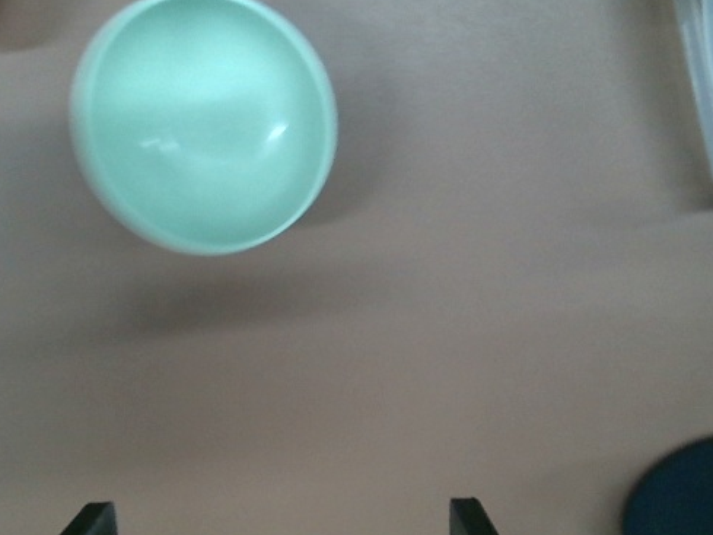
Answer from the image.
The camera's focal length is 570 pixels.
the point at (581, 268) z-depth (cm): 38.9
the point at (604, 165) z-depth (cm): 36.7
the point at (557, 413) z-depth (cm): 42.9
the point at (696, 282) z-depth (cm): 39.8
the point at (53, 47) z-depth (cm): 32.0
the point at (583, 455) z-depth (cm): 44.5
